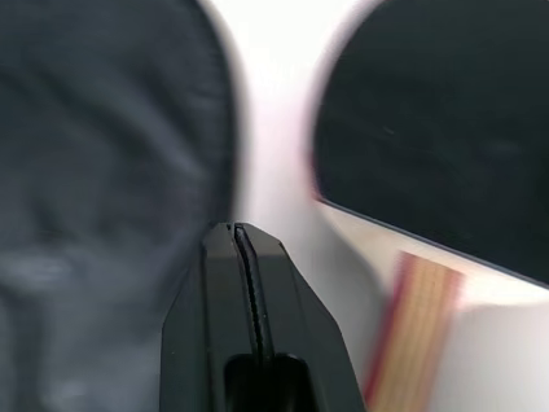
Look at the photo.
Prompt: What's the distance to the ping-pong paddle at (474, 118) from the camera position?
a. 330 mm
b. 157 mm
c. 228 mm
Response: c. 228 mm

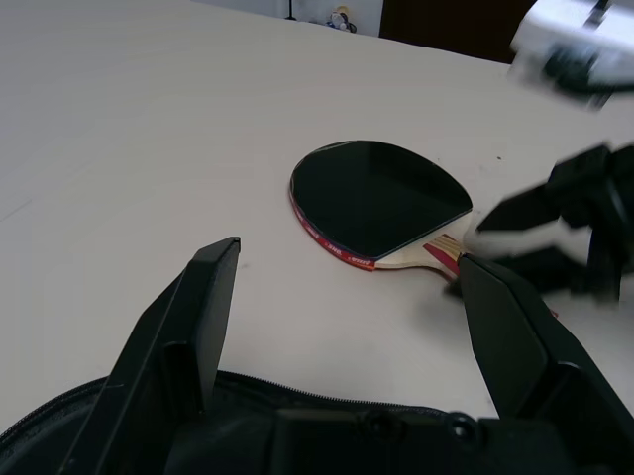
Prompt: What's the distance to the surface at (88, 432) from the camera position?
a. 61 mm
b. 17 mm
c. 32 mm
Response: a. 61 mm

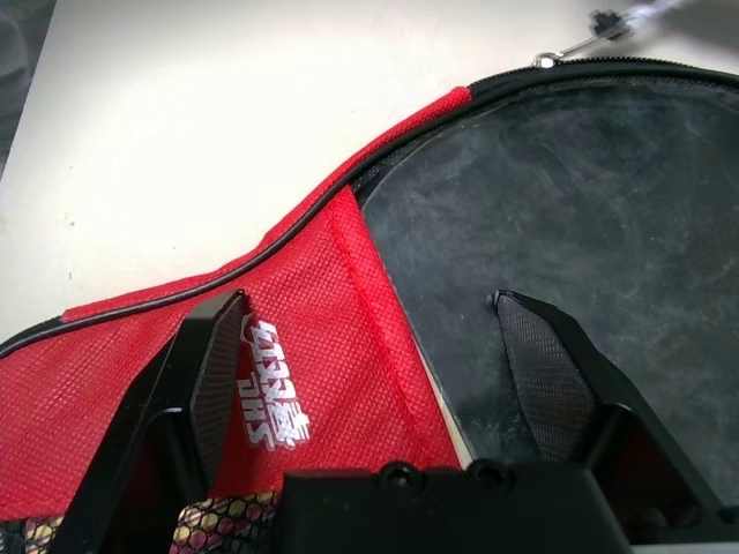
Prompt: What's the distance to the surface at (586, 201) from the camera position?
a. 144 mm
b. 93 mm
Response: a. 144 mm

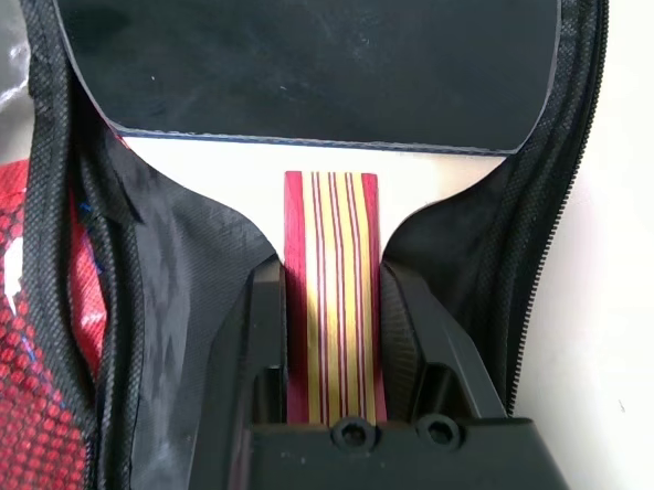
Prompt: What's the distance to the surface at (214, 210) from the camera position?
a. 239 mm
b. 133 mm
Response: b. 133 mm

